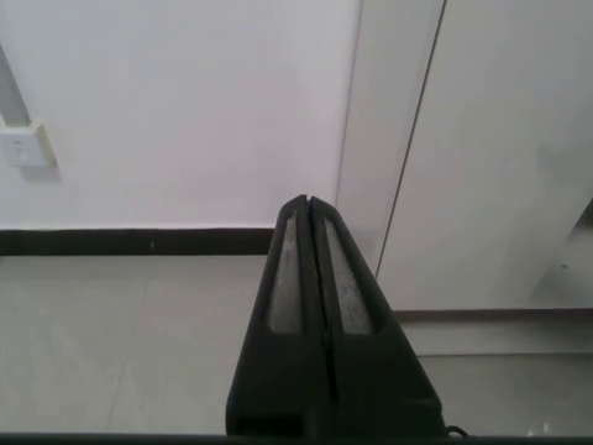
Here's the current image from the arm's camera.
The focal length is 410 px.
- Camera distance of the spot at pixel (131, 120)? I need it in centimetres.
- In camera coordinates, the spot at pixel (131, 120) has a depth of 58.1 centimetres.
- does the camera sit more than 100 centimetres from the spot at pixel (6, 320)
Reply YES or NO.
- NO
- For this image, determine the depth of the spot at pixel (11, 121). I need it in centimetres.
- The camera sees the spot at pixel (11, 121) at a depth of 54.9 centimetres.
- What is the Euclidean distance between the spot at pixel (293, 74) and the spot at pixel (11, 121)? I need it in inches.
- The 3D distance between the spot at pixel (293, 74) and the spot at pixel (11, 121) comes to 16.1 inches.
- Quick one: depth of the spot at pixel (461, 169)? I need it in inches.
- The camera is separated from the spot at pixel (461, 169) by 16.1 inches.
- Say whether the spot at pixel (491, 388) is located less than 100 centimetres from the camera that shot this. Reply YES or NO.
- YES
